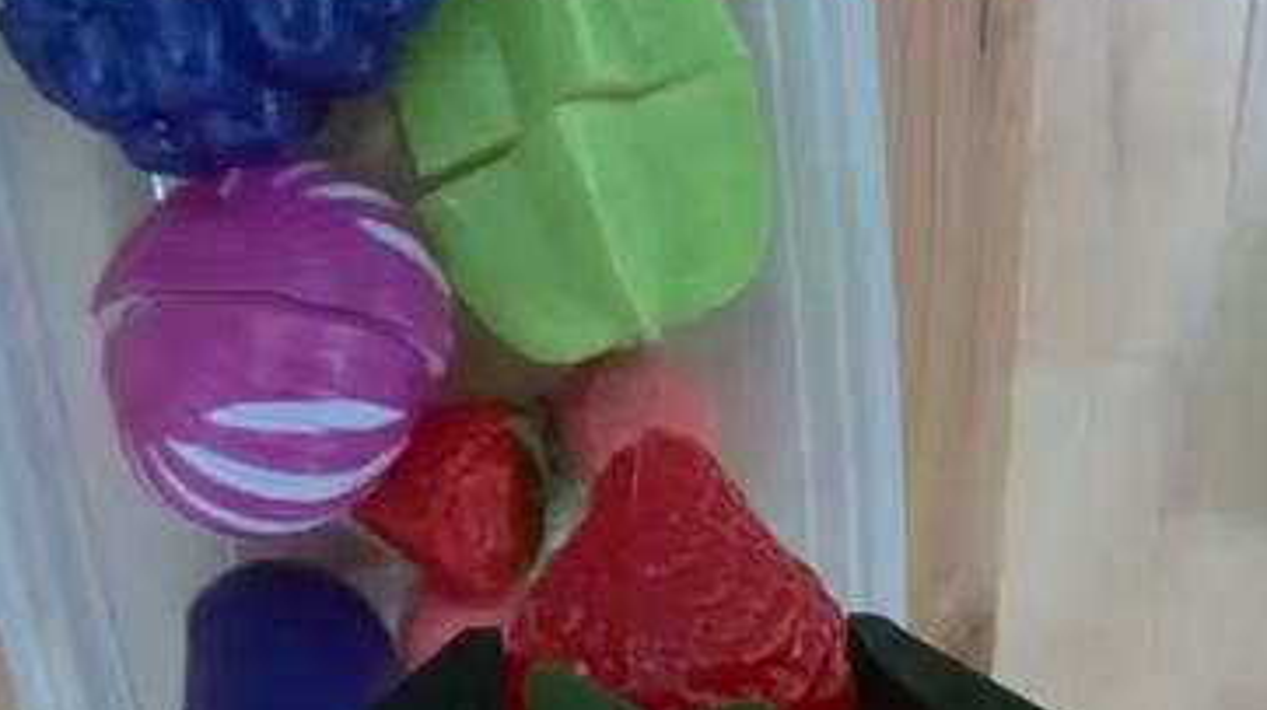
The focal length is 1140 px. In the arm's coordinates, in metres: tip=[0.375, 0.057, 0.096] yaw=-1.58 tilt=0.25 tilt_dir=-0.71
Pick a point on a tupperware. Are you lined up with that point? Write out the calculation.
Tupperware: at (782, 344)
Spot straight below the gripper: (669, 673)
Gap right in the picture ≈ 0.037 m
Gap up in the picture ≈ 0.028 m
Picture right, in the arm's axes = (cos(yaw), sin(yaw)) = (cos(-1.58), sin(-1.58)) = (-0.009, -1.000)
Picture up, in the arm's axes = (-sin(yaw), cos(yaw)) = (1.000, -0.009)
Move = gap right × picture right + gap up × picture up = 0.037 × (-0.009, -1.000) + 0.028 × (1.000, -0.009) = (0.028, -0.037) m
New position = tip + move = (0.375, 0.057) + (0.028, -0.037) = (0.403, 0.020) m
Distance to move = √(0.028² + (-0.037)²) = 0.046 m
Lined up (within 0.02 m)? 0.046 ≥ 0.02, so no
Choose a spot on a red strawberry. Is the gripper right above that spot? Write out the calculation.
Red strawberry: at (456, 512)
Spot straight below the gripper: (669, 673)
Gap right in the picture ≈ -0.016 m
Gap up in the picture ≈ 0.004 m
Picture right, in the arm's axes = (cos(yaw), sin(yaw)) = (cos(-1.58), sin(-1.58)) = (-0.009, -1.000)
Picture up, in the arm's axes = (-sin(yaw), cos(yaw)) = (1.000, -0.009)
Move = gap right × picture right + gap up × picture up = -0.016 × (-0.009, -1.000) + 0.004 × (1.000, -0.009) = (0.004, 0.016) m
New position = tip + move = (0.375, 0.057) + (0.004, 0.016) = (0.379, 0.073) m
Distance to move = √(0.004² + 0.016²) = 0.016 m
Lined up (within 0.02 m)? 0.016 < 0.02, so yes
